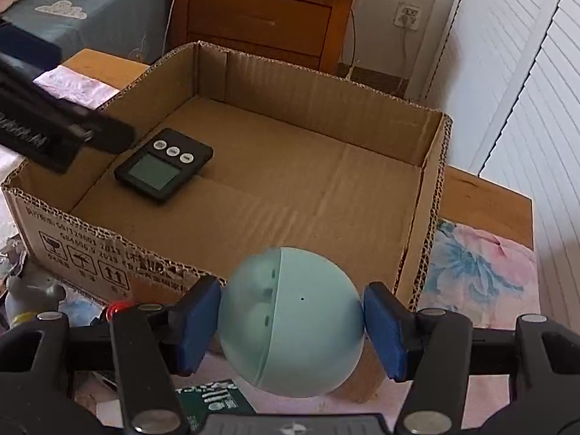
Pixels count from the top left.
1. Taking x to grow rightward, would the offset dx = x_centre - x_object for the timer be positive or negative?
Positive.
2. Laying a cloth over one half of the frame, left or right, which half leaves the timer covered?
Left.
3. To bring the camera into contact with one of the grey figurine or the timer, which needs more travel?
The timer.
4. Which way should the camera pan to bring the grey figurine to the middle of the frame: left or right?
Left.
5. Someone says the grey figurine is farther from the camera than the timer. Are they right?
No.
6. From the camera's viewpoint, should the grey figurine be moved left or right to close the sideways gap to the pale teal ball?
Right.
